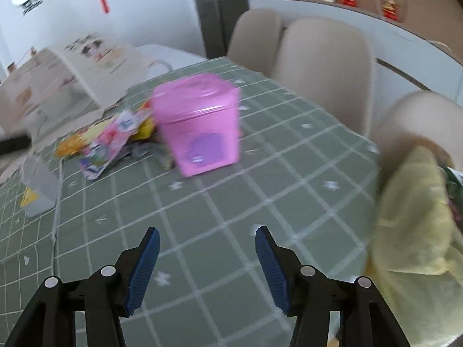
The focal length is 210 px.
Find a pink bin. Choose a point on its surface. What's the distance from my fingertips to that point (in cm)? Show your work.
Where the fingertips would meet: pixel (208, 236), depth ≈ 12.9 cm
Pink bin: pixel (196, 109), depth ≈ 16.8 cm
Forward = object depth − fingertip depth = 16.8 − 12.9 = 3.9 cm
Right of the fingertips ≈ -1.0 cm
Down from the fingertips ≈ -9.7 cm
Total distance = √(forward² + right² + down²) = √(3.9² + (-1.0)² + (-9.7)²) = 10.5 cm
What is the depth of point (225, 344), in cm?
12.2
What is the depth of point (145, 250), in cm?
9.2
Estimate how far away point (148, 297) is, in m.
0.16
